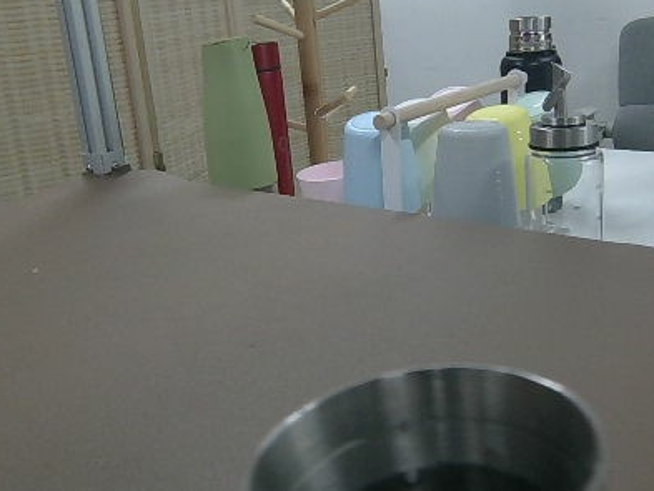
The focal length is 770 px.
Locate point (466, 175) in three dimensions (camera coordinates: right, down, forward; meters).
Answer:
(0.111, -0.056, 0.608)

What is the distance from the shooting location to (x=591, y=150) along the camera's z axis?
56.0 centimetres

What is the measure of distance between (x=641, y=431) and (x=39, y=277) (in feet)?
1.340

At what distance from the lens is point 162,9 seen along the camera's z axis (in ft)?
4.755

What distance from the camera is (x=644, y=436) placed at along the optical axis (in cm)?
29.6

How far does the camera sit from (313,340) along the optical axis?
40.7 centimetres

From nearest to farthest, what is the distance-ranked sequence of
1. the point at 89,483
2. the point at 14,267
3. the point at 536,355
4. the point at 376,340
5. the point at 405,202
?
the point at 89,483 → the point at 536,355 → the point at 376,340 → the point at 14,267 → the point at 405,202

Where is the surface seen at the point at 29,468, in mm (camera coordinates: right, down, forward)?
(-119, 90, 325)

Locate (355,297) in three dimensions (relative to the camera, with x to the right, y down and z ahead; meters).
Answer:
(0.017, 0.030, 0.456)

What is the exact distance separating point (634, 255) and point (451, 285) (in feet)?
0.394

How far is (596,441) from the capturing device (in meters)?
0.218

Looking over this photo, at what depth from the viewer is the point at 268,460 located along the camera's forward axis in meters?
0.228

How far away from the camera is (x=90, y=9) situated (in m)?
0.751

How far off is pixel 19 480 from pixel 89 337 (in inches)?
5.16

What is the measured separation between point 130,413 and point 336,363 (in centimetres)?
9.7

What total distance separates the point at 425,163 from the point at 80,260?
29.9 centimetres

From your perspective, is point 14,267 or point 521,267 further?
point 14,267

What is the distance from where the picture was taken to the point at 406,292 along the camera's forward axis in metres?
0.456

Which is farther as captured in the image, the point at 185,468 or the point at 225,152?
the point at 225,152

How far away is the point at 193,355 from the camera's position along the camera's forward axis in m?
0.407

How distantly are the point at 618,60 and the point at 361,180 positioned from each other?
73.13 inches

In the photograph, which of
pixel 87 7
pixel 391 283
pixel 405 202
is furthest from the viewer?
pixel 87 7

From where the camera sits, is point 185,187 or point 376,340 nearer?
point 376,340
